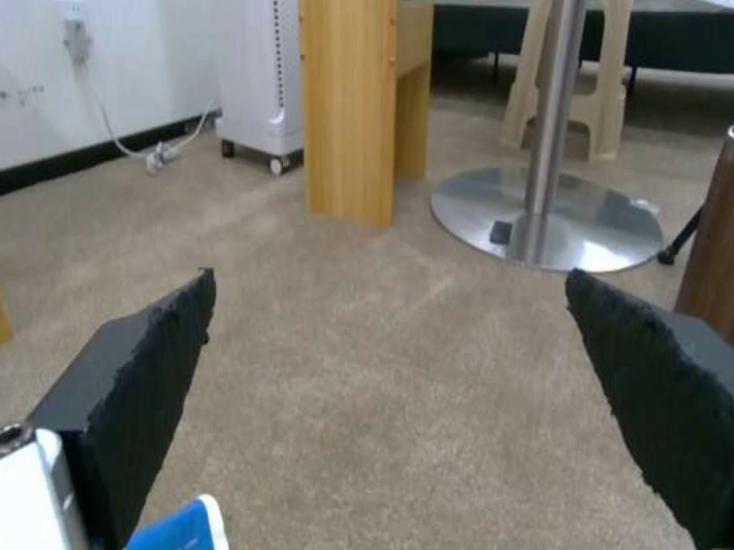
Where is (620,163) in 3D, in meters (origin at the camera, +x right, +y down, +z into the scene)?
(0.851, -0.283, 1.453)

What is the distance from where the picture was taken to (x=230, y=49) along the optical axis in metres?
1.301

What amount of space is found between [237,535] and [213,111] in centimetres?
160.0

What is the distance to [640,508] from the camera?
1.600ft

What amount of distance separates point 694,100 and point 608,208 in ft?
5.119

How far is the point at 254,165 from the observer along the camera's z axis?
1414mm

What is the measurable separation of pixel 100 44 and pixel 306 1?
84.1cm

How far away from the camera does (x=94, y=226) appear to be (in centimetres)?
105.4

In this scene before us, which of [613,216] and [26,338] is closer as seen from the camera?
[26,338]

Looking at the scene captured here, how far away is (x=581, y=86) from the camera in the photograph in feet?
4.913

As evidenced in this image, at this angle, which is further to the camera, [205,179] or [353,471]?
[205,179]

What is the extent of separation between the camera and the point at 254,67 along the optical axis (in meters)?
1.265

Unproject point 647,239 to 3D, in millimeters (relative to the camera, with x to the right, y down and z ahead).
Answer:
(642, -61, 989)

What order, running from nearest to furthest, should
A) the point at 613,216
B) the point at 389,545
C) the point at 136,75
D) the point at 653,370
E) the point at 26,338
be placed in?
1. the point at 653,370
2. the point at 389,545
3. the point at 26,338
4. the point at 613,216
5. the point at 136,75

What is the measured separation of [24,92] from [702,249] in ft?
5.422

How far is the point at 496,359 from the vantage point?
68.5 cm

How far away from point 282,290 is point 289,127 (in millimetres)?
605

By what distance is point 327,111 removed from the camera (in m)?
1.026

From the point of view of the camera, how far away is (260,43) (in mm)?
1229

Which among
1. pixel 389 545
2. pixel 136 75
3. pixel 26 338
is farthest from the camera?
pixel 136 75

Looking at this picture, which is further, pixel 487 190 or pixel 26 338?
pixel 487 190

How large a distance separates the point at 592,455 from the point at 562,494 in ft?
0.248

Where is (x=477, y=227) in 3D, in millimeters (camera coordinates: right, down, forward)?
(262, -87, 1031)
